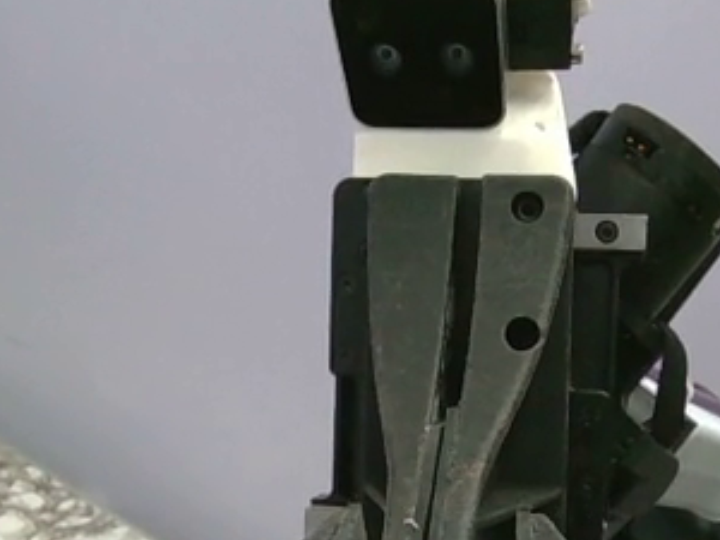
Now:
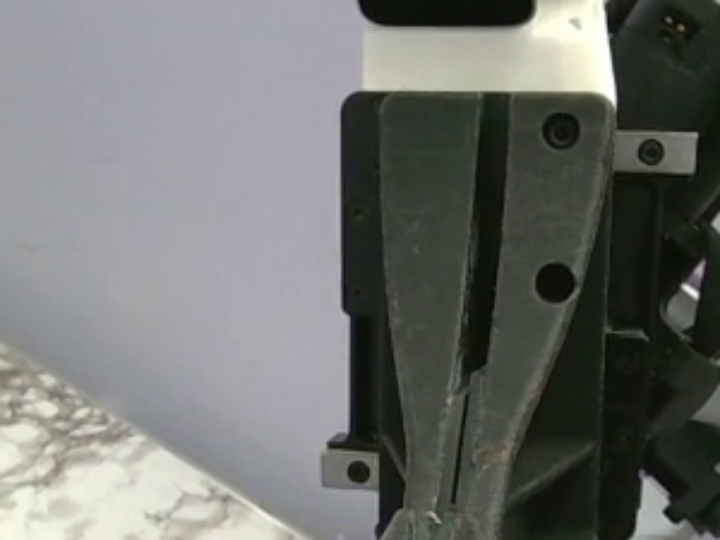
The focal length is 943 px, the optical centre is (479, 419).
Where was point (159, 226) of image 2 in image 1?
[149, 322]
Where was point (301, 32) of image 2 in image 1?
[289, 140]
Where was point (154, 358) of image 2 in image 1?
[140, 451]
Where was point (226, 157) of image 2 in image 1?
[216, 256]
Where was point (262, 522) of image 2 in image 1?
out of view
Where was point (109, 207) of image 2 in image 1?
[100, 304]
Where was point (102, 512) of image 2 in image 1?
out of view
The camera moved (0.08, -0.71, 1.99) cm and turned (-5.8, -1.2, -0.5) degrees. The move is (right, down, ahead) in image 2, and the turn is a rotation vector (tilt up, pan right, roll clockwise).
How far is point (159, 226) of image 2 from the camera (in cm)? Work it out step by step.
Match in image 1: (149, 322)
Lens distortion: small
Without the rotation = (149, 322) rotated by (5.8, 1.2, 0.5) degrees = (167, 222)
Disparity in x = 167 - 159 = 8 px, too small to triangulate
Depth by eye ~ 86.0 cm
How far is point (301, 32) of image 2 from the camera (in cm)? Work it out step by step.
Match in image 1: (289, 140)
Lens distortion: small
Without the rotation = (289, 140) rotated by (5.8, 1.2, 0.5) degrees = (306, 32)
Disparity in x = 306 - 301 = 5 px, too small to triangulate
Depth by eye ~ 76.6 cm
